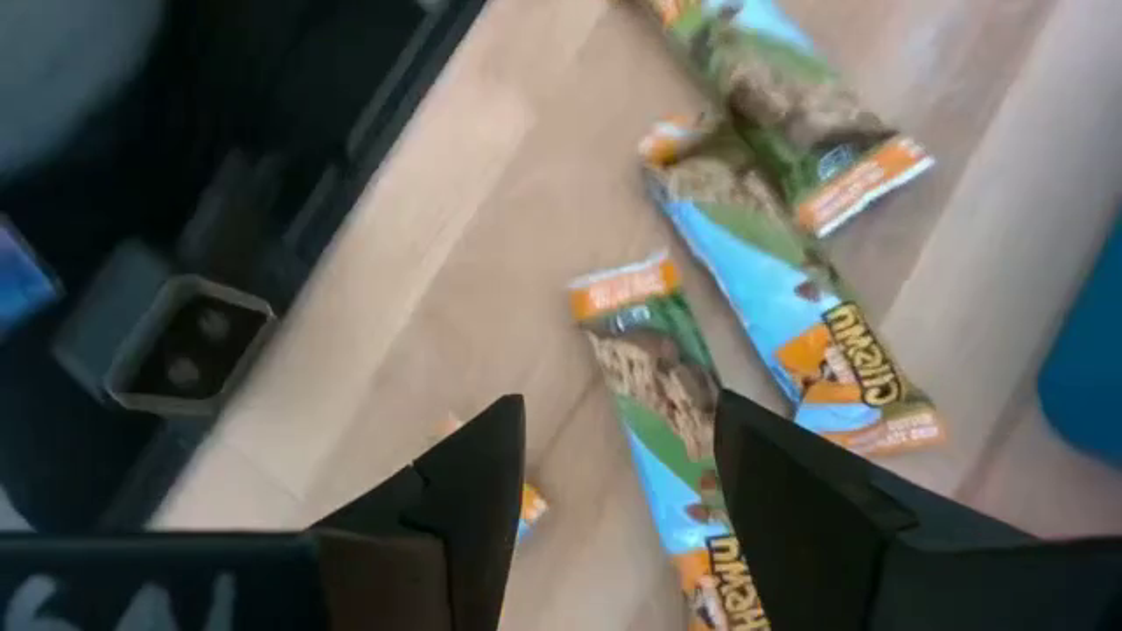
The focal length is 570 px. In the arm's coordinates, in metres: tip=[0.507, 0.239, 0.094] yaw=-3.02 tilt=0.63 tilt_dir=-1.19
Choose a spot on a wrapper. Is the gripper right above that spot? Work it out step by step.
Wrapper: pixel (851, 391)
Going straight down, the gripper lands at: (643, 436)
Error right in the picture ≈ 0.065 m
Error up in the picture ≈ 0.014 m
Picture right, in the arm's axes = (cos(yaw), sin(yaw)) = (cos(-3.02), sin(-3.02)) = (-0.993, -0.121)
Picture up, in the arm's axes = (-sin(yaw), cos(yaw)) = (0.121, -0.993)
Move = error right * picture right + error up * picture up = 0.065 * (-0.993, -0.121) + 0.014 * (0.121, -0.993) = (-0.063, -0.022) m
Target = tip + move = (0.507, 0.239) + (-0.063, -0.022) = (0.444, 0.217) m
Length of the move = sqrt((-0.063)^2 + (-0.022)^2) = 0.067 m
Lined up (within 0.02 m)? 0.067 >= 0.02, so no
